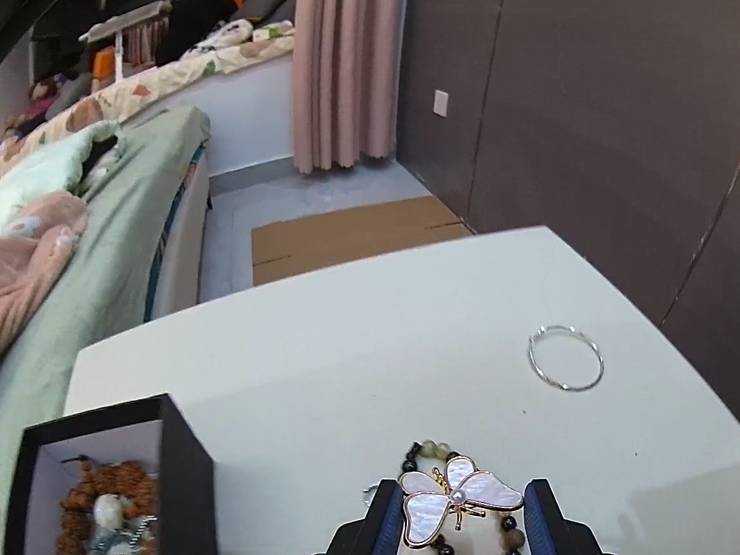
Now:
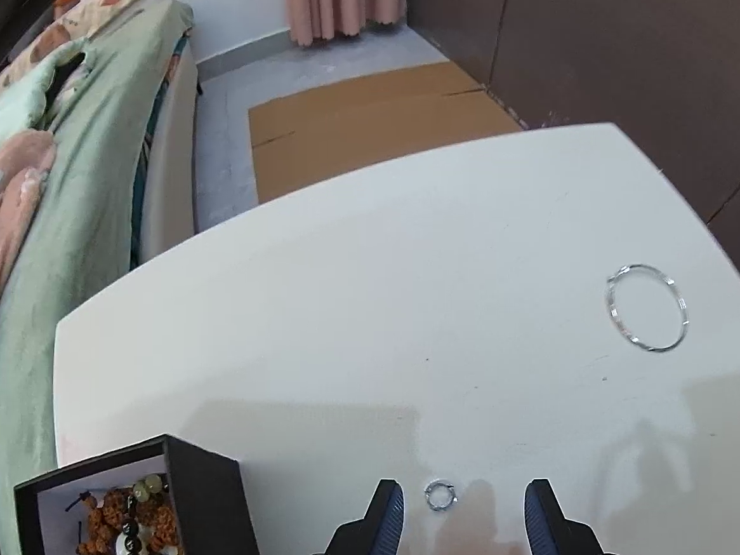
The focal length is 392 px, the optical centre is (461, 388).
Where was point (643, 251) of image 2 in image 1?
[562, 315]
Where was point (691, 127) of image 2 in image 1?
[640, 231]
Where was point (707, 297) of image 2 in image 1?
[626, 347]
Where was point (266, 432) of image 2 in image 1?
[242, 443]
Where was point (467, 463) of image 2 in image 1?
[401, 472]
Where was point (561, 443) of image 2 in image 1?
[485, 459]
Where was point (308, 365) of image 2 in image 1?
[282, 396]
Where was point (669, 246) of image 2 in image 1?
[588, 312]
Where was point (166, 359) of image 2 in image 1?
[170, 386]
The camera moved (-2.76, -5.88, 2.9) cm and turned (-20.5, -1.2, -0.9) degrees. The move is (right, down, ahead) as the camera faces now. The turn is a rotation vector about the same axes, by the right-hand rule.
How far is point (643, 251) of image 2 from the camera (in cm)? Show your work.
Match in image 1: (562, 315)
Lens distortion: too large to triangulate
Estimated depth ≈ 20.3 cm
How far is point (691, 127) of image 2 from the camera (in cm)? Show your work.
Match in image 1: (640, 231)
Lens distortion: too large to triangulate
Estimated depth ≈ 44.3 cm
